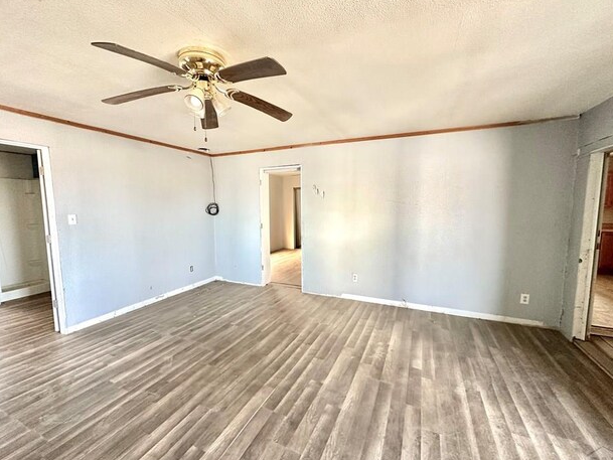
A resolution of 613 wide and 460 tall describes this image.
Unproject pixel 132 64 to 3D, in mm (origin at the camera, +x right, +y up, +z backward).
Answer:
(-1171, 1111, -1724)

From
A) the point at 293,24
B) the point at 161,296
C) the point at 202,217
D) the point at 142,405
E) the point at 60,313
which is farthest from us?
the point at 202,217

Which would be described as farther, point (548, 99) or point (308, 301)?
point (308, 301)

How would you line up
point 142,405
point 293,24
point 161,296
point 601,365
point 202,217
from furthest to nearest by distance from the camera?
point 202,217 → point 161,296 → point 601,365 → point 142,405 → point 293,24

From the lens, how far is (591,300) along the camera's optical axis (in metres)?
2.69

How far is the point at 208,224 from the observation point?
4.96m

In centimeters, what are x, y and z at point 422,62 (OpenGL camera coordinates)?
(78, 112, -174)

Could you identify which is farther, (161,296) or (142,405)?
(161,296)

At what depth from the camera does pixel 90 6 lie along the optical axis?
1232 mm

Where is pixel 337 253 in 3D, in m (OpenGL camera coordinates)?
(0.49, -0.36, -4.09)

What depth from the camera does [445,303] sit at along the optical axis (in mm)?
3518

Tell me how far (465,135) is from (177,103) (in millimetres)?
3288

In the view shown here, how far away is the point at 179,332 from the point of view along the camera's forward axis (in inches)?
118

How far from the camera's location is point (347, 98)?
232cm

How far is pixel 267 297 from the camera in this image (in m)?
4.15

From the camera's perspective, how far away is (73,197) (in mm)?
3013

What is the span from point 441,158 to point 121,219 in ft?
14.3

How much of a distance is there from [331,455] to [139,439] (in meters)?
1.20

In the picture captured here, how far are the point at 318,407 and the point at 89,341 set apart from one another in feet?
8.62

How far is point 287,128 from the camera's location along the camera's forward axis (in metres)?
3.25

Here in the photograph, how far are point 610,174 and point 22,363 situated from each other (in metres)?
8.80

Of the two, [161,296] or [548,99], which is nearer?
[548,99]

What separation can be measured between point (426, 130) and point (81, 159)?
427cm
